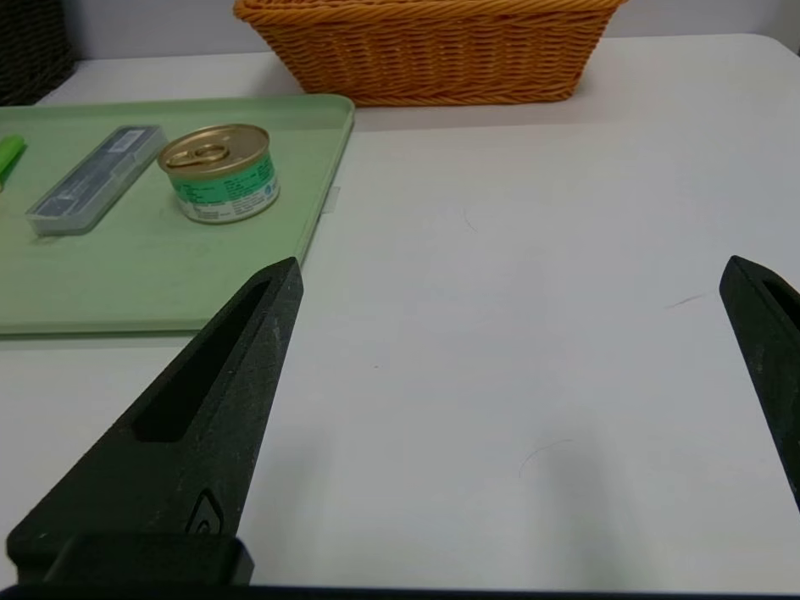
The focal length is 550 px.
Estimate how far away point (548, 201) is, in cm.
34.1
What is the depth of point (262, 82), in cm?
51.6
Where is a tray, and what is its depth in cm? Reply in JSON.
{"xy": [127, 278], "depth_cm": 30.0}
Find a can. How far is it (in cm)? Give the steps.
Location: (219, 172)
Edges: (172, 185), (273, 163)
Apparent size = √((273 − 172)² + (185 − 163)²) = 103 px
Physical size ≈ 5.8 cm
Depth = focal length × physical size ÷ apparent size = 550 × 5.8 ÷ 103 = 31.0 cm
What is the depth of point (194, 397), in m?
0.085
